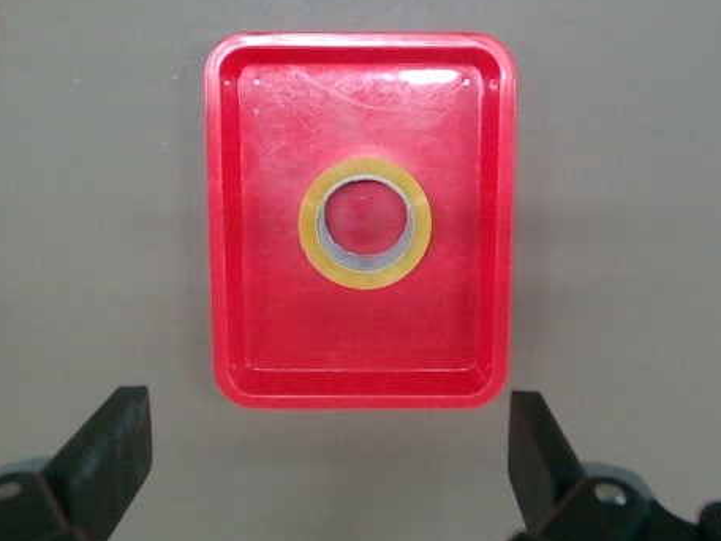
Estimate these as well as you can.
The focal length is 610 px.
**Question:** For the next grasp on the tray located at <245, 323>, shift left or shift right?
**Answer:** left

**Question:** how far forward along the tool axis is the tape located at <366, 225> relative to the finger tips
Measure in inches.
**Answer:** 15.7in

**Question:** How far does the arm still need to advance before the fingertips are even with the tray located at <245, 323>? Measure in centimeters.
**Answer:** 39.7cm

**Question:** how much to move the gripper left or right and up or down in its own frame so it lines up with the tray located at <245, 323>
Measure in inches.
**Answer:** 4.3in left, 4.7in down

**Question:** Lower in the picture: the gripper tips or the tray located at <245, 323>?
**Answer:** the gripper tips

